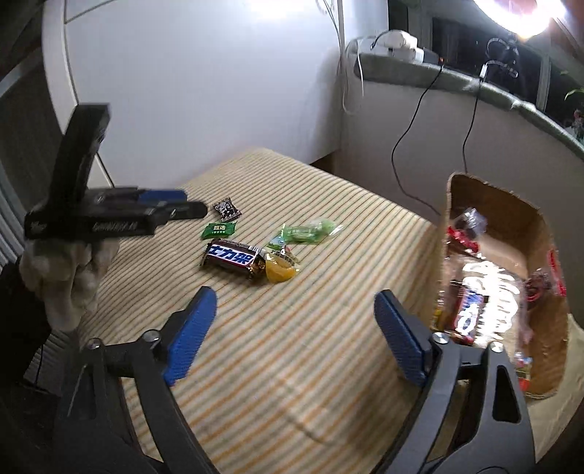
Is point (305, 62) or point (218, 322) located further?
point (305, 62)

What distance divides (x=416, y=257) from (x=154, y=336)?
0.246 meters

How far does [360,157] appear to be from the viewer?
0.633m

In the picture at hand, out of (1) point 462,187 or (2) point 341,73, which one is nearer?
(1) point 462,187

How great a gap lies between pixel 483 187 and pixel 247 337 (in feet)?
1.106

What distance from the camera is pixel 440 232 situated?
210 millimetres

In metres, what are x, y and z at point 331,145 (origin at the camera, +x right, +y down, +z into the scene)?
(0.117, -0.263, 0.651)

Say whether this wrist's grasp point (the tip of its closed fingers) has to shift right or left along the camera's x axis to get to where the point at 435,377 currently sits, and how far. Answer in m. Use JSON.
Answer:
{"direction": "right", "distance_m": 0.040}

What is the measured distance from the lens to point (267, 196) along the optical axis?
31.9cm

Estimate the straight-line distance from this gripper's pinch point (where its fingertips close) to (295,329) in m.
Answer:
0.074

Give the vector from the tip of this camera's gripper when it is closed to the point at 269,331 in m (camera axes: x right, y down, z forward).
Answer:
(-0.022, 0.053, 0.054)

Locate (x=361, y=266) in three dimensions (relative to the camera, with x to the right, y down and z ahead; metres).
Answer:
(0.070, 0.038, 0.224)

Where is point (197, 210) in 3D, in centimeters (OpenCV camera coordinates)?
(-8.9, -1.8, 19.3)

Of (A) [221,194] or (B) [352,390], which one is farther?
(A) [221,194]

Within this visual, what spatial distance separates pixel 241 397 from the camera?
14.0cm

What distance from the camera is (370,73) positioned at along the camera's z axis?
45.0 cm

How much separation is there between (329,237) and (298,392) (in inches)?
6.61

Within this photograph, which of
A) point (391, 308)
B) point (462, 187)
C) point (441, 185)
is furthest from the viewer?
point (441, 185)

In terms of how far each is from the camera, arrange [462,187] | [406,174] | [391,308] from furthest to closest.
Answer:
[406,174]
[462,187]
[391,308]

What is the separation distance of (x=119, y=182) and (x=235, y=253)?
27.0 cm

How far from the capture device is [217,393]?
0.141m

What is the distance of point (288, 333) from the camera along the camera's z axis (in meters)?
0.181

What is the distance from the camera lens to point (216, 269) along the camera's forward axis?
0.235 meters

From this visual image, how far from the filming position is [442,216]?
0.695 ft

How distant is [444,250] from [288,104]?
462mm

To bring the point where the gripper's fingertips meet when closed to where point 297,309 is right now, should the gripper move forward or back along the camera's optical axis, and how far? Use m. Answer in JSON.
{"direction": "forward", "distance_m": 0.068}

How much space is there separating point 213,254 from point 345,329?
0.153m
